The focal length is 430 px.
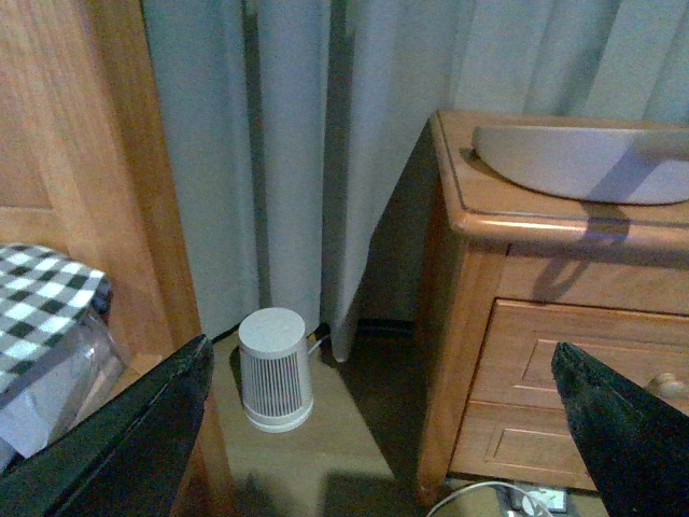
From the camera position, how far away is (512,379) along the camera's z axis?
1.550 feet

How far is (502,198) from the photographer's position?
389 millimetres

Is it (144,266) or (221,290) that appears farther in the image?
(221,290)

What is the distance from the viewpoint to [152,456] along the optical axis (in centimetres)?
7.7

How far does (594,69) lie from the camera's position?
61.9cm

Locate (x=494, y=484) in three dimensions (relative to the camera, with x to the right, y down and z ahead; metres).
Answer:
(0.231, 0.337, 0.654)

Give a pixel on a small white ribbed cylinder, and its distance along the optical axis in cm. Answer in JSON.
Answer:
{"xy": [275, 369], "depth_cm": 70.6}

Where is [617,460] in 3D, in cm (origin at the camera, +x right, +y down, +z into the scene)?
(5.2, 3.7, 8.1)

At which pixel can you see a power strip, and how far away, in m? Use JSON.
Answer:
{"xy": [538, 501], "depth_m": 0.619}

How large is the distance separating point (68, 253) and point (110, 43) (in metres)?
0.159

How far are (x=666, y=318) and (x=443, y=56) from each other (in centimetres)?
45.5

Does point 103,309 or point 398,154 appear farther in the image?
point 398,154

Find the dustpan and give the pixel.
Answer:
(587, 162)

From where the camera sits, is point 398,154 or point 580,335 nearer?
point 580,335

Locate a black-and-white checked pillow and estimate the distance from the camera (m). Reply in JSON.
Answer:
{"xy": [43, 307], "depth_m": 0.271}

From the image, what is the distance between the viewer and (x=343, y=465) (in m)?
0.705

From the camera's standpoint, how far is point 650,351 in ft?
1.367

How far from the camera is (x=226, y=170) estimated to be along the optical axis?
27.93 inches

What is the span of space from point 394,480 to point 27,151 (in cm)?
65.0

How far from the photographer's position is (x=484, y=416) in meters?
0.516

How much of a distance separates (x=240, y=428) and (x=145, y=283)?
21.29 inches
